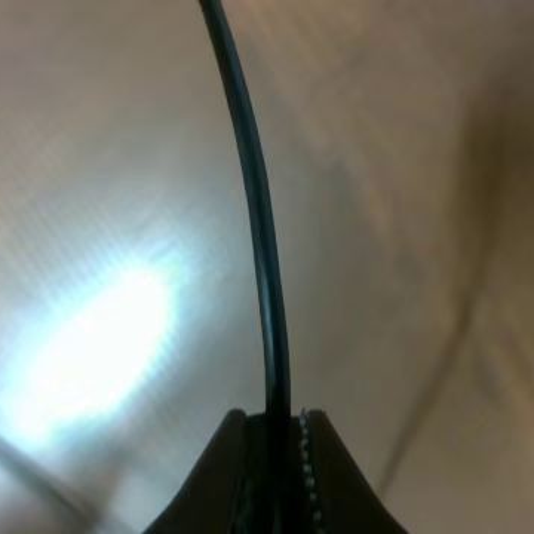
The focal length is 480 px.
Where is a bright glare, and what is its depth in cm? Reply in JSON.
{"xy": [94, 358], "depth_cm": 27.9}
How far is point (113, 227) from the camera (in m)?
0.26
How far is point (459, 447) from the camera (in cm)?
26.9
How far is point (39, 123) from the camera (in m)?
0.26
